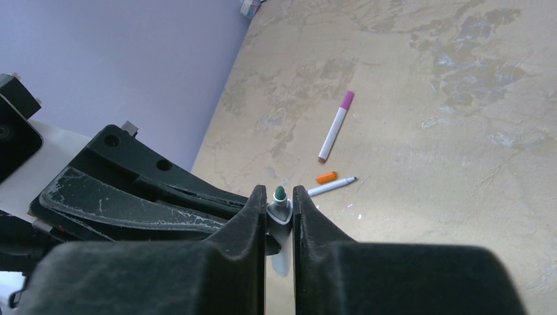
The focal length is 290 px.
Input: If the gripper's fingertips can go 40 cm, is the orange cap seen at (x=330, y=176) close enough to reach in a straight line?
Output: Yes
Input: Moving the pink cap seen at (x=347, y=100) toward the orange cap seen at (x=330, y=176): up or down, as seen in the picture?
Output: Down
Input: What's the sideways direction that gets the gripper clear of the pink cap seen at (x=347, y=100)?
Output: Left
